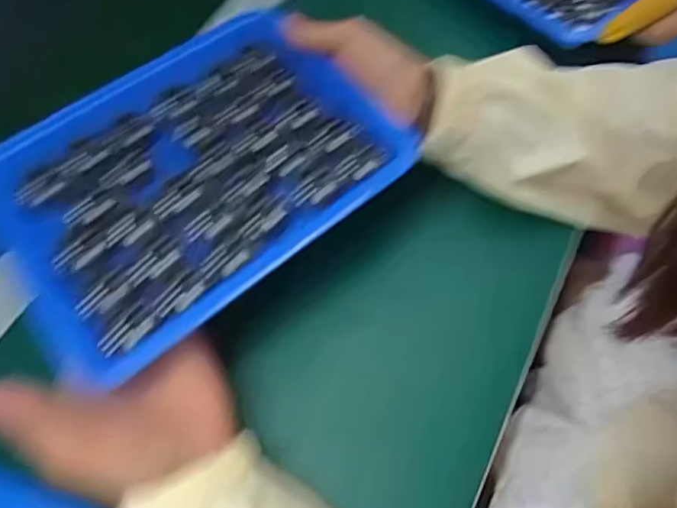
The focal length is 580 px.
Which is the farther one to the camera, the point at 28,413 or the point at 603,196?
the point at 603,196

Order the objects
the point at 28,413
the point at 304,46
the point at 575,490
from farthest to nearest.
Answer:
the point at 575,490
the point at 304,46
the point at 28,413

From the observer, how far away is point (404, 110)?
34.8 cm

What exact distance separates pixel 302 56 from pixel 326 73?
0.065ft

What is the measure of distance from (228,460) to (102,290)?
0.12 m

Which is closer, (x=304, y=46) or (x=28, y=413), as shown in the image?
(x=28, y=413)

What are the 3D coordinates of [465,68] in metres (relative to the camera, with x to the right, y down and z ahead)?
(0.083, -0.121, 0.358)

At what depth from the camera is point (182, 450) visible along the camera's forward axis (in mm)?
297

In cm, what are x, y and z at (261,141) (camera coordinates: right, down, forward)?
(-4.8, -7.2, 36.6)

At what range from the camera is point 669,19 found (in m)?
0.38

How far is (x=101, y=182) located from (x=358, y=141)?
0.16 metres

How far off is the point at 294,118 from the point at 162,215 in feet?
0.33

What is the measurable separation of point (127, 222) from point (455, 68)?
22.2 centimetres

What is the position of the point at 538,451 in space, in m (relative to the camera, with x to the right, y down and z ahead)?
(0.159, 0.155, 0.454)

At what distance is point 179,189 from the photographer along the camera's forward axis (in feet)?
1.17

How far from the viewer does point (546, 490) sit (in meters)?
0.44

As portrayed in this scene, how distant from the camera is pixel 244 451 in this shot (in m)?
0.31

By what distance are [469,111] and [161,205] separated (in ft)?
0.64

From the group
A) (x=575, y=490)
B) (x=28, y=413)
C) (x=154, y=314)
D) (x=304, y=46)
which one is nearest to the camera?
(x=28, y=413)

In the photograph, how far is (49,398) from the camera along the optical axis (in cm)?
28.4

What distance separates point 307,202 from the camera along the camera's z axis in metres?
0.34

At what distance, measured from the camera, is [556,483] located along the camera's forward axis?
0.44 meters

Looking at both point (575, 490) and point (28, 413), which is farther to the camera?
point (575, 490)
